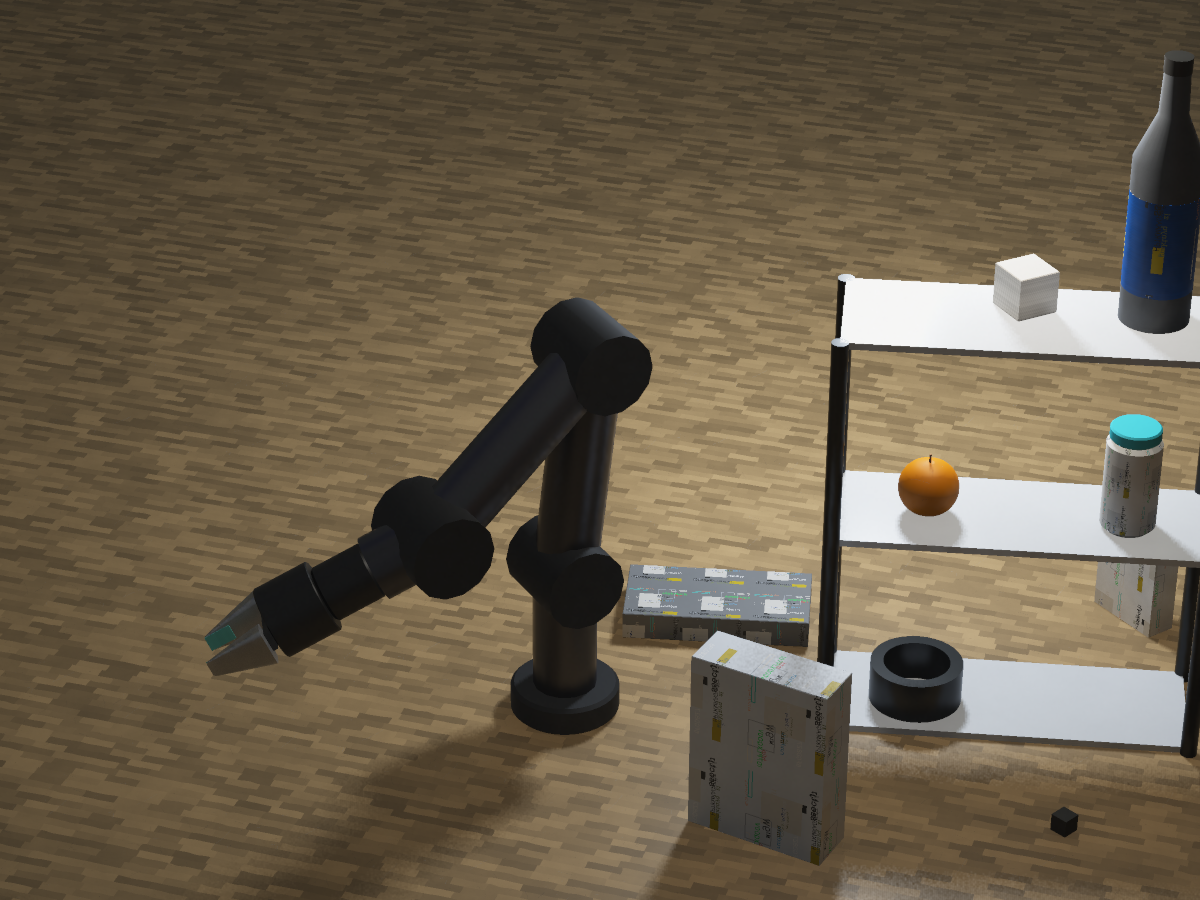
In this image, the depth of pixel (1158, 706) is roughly 12.1 feet.
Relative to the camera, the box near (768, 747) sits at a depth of 11.2 feet.
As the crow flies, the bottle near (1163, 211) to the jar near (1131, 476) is 1.0 feet.
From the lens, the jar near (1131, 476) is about 11.5 feet away.
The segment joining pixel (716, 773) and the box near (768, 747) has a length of 0.3 feet.
